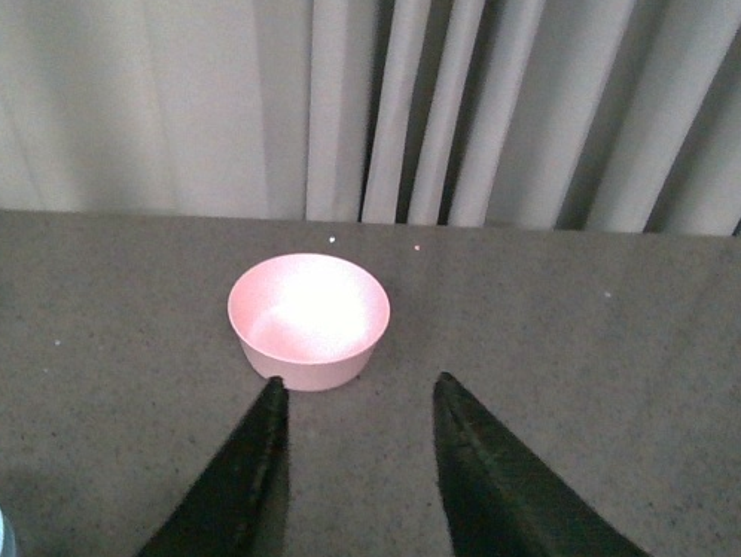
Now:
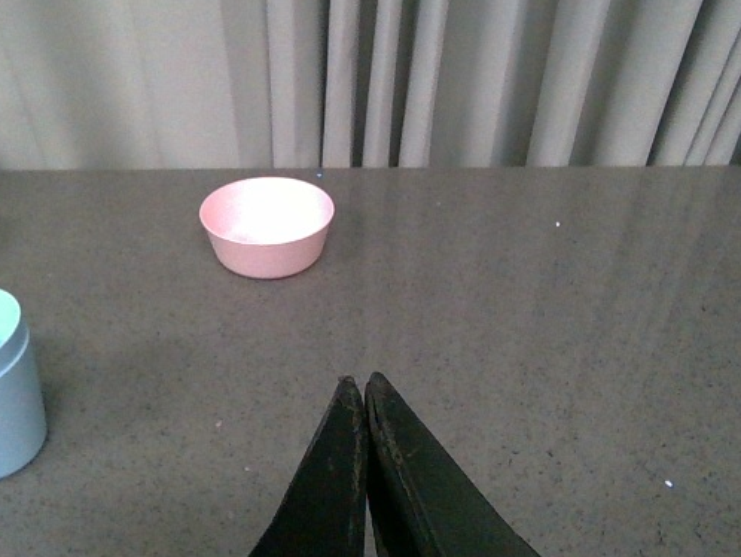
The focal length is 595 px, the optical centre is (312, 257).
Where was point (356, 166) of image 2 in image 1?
[401, 220]
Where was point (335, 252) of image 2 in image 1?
[385, 351]
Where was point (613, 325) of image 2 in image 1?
[728, 480]
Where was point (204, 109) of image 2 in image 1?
[230, 152]
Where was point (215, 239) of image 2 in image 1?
[246, 345]
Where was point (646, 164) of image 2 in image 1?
[733, 233]
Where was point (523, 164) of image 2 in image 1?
[588, 224]
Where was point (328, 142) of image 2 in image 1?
[371, 194]
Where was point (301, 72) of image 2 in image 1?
[347, 118]
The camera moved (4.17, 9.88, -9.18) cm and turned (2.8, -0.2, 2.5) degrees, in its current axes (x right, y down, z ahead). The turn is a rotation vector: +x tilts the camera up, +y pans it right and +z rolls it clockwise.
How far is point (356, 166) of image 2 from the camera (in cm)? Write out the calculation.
Match in image 1: (401, 220)
Lens distortion: small
Without the rotation = (401, 220) rotated by (-2.8, 0.2, -2.5) degrees = (402, 245)
Disparity in y = 245 - 166 = 79 px
Pixels from centre = 245 - 257 = -12 px
Depth = (focal length * move down - pixels from centre * move ahead) / disparity = (595 * 9.88 - (-12) * (-9.18)) / 79 = (5878.6 - 110.16) / 79 = 5768.44 / 79 = 73.0 cm
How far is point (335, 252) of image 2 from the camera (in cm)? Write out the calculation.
Match in image 1: (385, 351)
Lens distortion: small
Without the rotation = (385, 351) rotated by (-2.8, 0.2, -2.5) degrees = (392, 378)
Disparity in y = 378 - 252 = 126 px
Pixels from centre = 378 - 257 = 121 px
Depth = (focal length * move down - pixels from centre * move ahead) / disparity = (595 * 9.88 - 121 * (-9.18)) / 126 = (5878.6 - (-1110.78)) / 126 = 6989.38 / 126 = 55.5 cm
